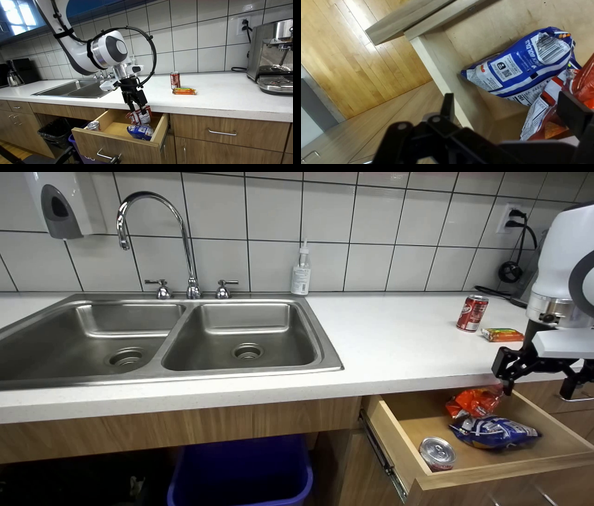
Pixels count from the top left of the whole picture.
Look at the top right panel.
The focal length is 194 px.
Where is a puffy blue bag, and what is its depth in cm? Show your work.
Position in the image: (523, 63)
Edge pixels: (488, 91), (574, 45)
Size in pixels = sqrt((574 - 488)^2 + (91 - 45)^2) = 98 px
Real size ≈ 12.0 cm
Distance from the camera = focal length * real size / size in pixels = 194 * 12.0 / 98 = 23.8 cm
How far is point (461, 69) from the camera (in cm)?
30.6
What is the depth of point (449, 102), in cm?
13.9
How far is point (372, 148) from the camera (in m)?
0.581
